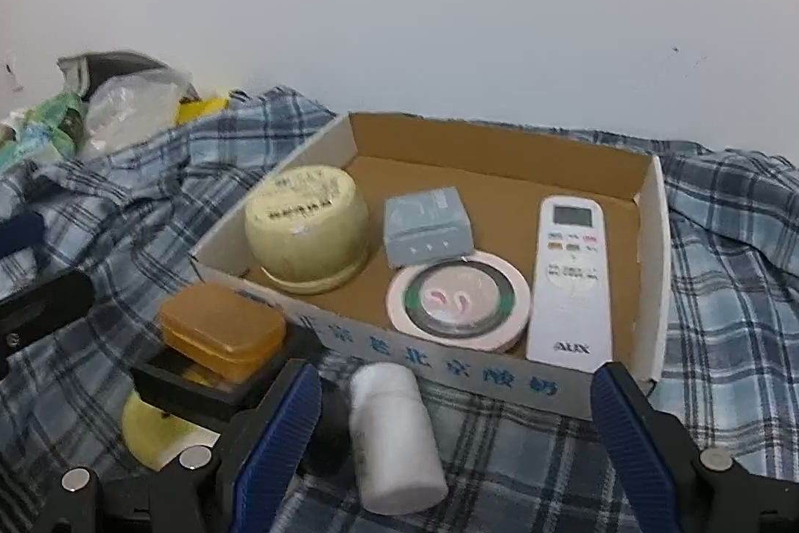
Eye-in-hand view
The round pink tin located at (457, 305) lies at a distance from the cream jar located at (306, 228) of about 0.09m.
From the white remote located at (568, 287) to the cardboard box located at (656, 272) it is 0.05m.
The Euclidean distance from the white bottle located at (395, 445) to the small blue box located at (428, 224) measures 0.12m.
